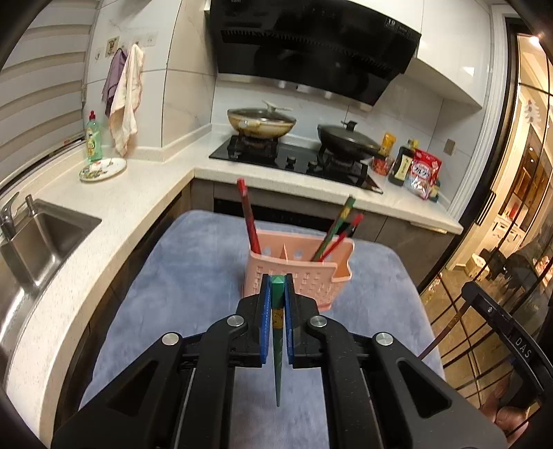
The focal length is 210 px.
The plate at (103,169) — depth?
55.7 centimetres
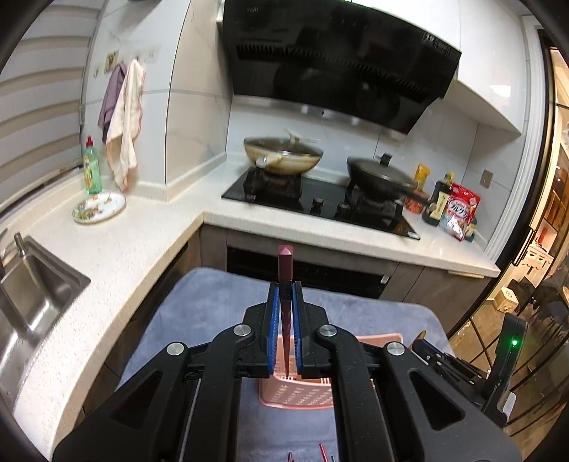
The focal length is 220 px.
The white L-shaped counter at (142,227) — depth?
49.2 centimetres
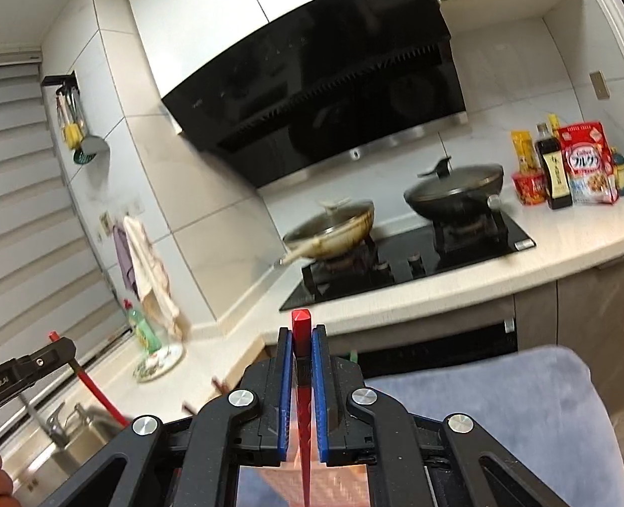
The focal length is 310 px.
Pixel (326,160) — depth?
112.9 centimetres
